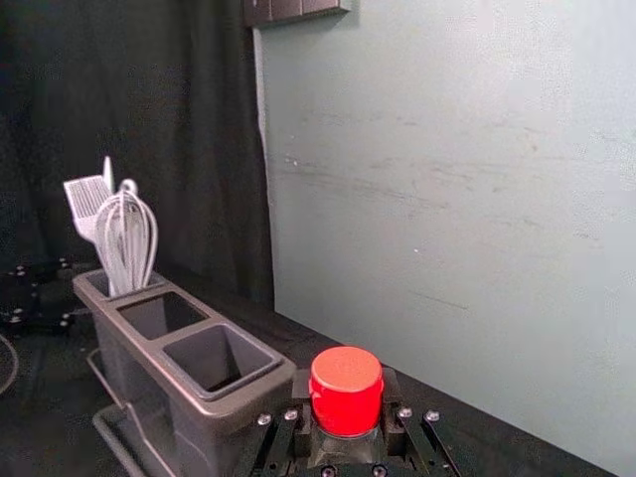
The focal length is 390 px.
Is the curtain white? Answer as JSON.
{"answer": "no"}

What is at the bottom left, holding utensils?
A utensil holder

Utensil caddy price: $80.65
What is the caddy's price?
$80.65

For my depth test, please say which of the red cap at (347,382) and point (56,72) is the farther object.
Point (56,72) is deeper.

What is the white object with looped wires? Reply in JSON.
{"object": "whisk"}

